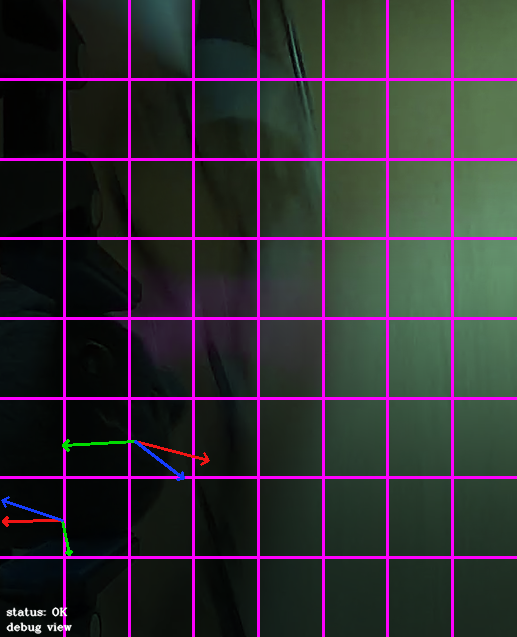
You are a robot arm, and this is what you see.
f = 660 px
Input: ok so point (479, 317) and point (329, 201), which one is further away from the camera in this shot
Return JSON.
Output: {"result": "point (329, 201)"}
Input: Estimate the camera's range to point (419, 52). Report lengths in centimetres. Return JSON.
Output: {"result_cm": 37.4}
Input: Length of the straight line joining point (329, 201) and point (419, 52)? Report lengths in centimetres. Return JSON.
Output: {"result_cm": 10.9}
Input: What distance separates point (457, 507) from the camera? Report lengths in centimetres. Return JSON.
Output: {"result_cm": 30.6}
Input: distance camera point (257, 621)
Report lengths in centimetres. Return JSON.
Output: {"result_cm": 34.6}
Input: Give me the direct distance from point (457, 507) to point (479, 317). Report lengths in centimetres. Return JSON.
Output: {"result_cm": 9.6}
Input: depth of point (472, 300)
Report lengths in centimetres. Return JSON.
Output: {"result_cm": 32.7}
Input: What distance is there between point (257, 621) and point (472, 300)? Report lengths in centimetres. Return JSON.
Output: {"result_cm": 21.2}
